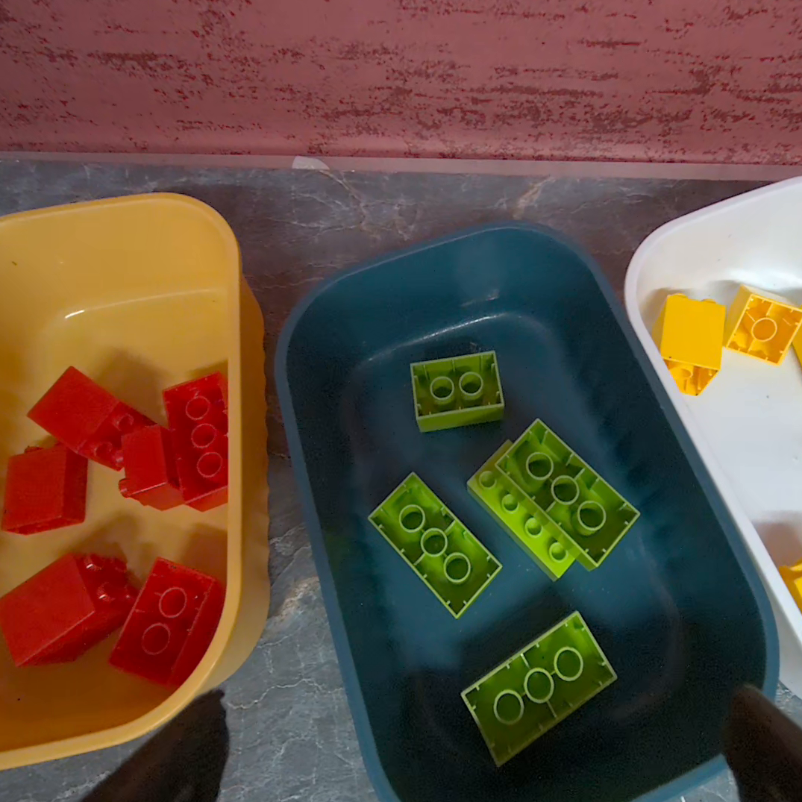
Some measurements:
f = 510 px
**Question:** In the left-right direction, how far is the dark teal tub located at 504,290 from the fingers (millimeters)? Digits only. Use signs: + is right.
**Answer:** 20

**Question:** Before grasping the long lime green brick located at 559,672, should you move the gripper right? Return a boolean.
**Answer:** True

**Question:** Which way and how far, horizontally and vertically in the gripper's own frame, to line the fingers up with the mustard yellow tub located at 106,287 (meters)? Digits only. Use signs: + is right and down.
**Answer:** -0.221, -0.023

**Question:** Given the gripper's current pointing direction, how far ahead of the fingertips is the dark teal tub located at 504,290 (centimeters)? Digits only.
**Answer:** 23.4

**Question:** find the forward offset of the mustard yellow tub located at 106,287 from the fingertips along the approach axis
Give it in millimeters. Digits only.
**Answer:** 252

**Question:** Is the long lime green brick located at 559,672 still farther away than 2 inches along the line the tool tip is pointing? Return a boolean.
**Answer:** True

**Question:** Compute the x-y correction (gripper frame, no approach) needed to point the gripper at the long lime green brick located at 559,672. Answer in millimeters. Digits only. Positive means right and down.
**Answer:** 39, 105

